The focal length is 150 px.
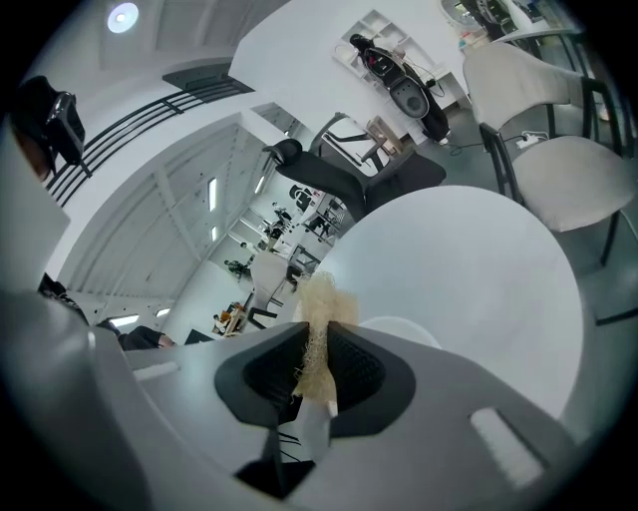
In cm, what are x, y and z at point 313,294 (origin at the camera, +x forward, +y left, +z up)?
(11.7, 0.4, -3.6)

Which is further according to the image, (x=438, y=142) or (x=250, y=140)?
(x=250, y=140)

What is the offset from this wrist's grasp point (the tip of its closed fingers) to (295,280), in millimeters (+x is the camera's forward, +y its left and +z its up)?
(667, 116, -111)

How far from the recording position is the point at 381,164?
90.0 cm

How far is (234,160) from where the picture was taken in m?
2.546

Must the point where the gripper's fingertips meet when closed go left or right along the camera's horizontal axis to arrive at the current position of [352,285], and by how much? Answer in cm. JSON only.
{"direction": "right", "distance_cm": 7.5}

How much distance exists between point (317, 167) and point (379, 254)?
727 millimetres

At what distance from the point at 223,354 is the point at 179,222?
306.3cm

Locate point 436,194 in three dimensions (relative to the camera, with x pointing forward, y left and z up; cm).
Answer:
(21.9, -20.8, 9.9)

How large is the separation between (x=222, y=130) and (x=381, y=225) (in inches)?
103.74

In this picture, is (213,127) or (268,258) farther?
(213,127)

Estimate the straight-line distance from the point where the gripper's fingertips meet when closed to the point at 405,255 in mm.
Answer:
198

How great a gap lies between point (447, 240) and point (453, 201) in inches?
2.78

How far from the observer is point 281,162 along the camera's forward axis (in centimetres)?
68.5

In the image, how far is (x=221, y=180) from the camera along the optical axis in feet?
8.638

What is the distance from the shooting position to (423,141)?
4.463 ft

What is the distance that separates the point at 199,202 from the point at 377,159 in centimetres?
311.5

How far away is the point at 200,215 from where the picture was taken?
2722 millimetres

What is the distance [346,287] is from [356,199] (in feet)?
1.827

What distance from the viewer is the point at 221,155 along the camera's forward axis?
208.6 cm

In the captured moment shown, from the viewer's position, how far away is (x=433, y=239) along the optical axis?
0.646 ft

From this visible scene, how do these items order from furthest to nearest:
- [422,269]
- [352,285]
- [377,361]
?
1. [352,285]
2. [422,269]
3. [377,361]

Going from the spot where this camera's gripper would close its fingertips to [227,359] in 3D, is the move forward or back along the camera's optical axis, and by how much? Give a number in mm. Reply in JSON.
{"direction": "back", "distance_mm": 48}

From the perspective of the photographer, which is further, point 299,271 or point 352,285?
point 299,271

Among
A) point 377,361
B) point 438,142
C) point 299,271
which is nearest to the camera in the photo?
point 377,361

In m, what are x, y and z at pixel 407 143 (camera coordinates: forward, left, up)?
(1.613, -1.193, 1.440)

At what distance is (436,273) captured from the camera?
171mm
